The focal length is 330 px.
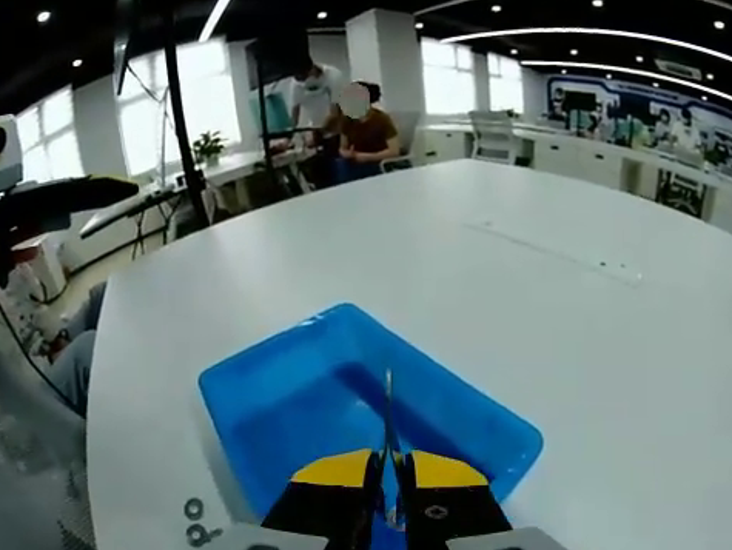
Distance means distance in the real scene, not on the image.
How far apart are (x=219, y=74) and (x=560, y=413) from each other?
15.314 feet

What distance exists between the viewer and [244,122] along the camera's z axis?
379.4 centimetres

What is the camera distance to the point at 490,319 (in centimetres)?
28.3

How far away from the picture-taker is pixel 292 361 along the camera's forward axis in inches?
8.62

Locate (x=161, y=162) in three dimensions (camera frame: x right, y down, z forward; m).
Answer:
(-0.499, -0.278, 0.641)

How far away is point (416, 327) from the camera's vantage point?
28.7cm

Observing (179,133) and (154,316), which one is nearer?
(154,316)

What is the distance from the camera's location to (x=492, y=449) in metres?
0.141

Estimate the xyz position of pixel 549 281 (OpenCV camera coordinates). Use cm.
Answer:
(20.9, 0.5, 32.9)

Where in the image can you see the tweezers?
[387, 416]

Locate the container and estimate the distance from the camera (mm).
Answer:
(308, 385), 230 mm

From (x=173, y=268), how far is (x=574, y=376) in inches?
22.79

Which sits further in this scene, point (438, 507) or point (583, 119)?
point (583, 119)

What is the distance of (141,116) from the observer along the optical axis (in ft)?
9.643

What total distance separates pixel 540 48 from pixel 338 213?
6.187 meters

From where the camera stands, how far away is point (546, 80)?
17.332 ft

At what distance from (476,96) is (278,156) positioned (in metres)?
4.733

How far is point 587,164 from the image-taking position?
6.294ft

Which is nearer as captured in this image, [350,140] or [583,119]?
[350,140]
